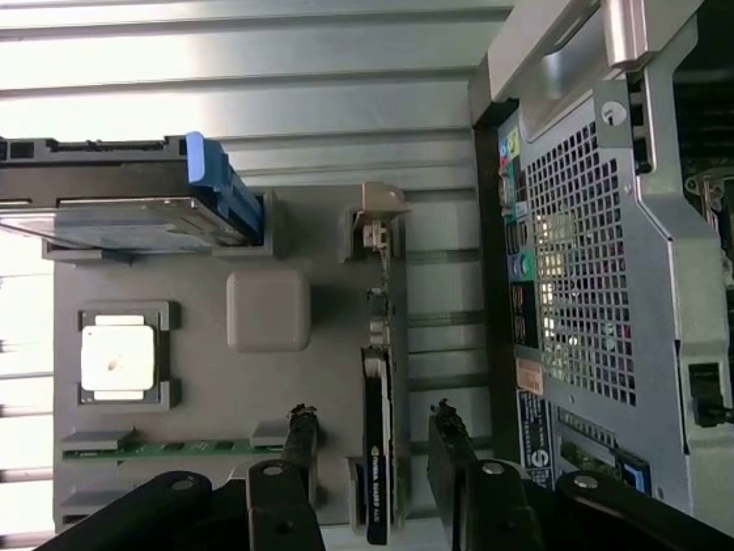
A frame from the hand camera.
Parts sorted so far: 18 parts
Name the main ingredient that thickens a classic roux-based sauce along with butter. Flour
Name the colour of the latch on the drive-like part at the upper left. Blue
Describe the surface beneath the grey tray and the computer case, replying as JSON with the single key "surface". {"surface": "ridged, shiny metal-looking panel"}
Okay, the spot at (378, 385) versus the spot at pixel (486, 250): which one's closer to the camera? The spot at (378, 385) is nearer.
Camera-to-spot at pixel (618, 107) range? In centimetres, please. It's 18.2 cm away.
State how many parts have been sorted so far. 18 parts
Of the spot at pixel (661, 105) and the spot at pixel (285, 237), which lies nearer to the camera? the spot at pixel (661, 105)
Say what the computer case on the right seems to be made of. It seems to be made mostly of metal.
